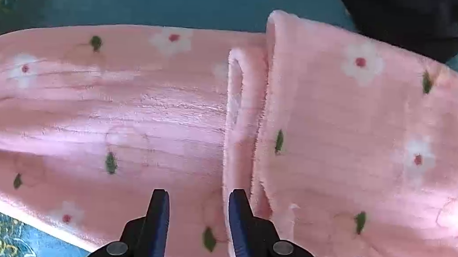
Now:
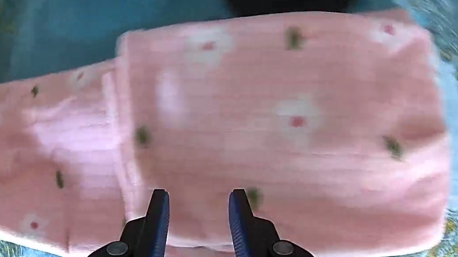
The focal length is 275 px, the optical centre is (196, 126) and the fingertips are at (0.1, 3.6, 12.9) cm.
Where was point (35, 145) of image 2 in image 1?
[86, 116]
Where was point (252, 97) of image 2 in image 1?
[387, 126]
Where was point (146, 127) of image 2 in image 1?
[285, 130]
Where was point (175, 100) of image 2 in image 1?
[319, 108]
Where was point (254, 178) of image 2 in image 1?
[368, 203]
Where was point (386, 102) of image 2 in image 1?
out of view
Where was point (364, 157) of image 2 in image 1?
[455, 200]
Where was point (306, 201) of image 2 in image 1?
[398, 229]
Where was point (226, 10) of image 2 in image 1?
[348, 23]
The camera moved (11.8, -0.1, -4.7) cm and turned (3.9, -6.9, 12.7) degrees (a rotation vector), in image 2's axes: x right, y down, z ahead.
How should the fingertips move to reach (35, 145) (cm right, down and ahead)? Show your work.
In image 1: (86, 116)
Lens distortion: too large to triangulate
Estimated depth ≈ 26.2 cm
Right of the camera ≈ -17.5 cm
Down from the camera ≈ 2.1 cm
From the fingertips = (right, down, depth) - fingertips = (-17.5, 2.1, 26.2) - (0.1, 3.6, 12.9) = (-17.6, -1.5, 13.3) cm
Between the fingers? no
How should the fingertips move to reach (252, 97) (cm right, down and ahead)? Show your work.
In image 1: (387, 126)
Lens distortion: too large to triangulate
Estimated depth ≈ 19.0 cm
Right of the camera = (x - centre x) × depth / focal length = (252 - 196) × 19.0 / 275 = 3.9 cm
Down from the camera = (y - centre y) × depth / focal length = (97 - 126) × 19.0 / 275 = -2.0 cm
From the fingertips = (right, down, depth) - fingertips = (3.9, -2.0, 19.0) - (0.1, 3.6, 12.9) = (3.8, -5.6, 6.1) cm
Between the fingers? no
